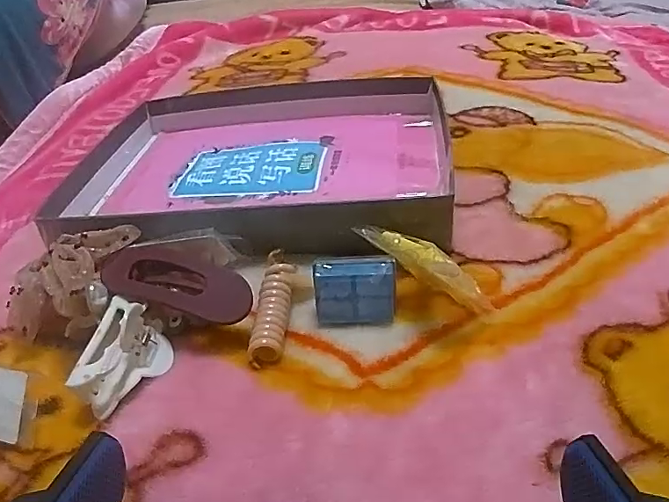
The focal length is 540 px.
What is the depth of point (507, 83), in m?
0.55
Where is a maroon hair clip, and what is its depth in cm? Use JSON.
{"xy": [177, 281], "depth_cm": 28.9}
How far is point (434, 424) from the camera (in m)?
0.24
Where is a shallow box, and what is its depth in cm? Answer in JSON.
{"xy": [260, 229], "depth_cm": 33.9}
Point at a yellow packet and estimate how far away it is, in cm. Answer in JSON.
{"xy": [432, 264], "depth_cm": 27.6}
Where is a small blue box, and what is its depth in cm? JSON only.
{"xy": [354, 290], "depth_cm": 28.3}
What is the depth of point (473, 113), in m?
0.50
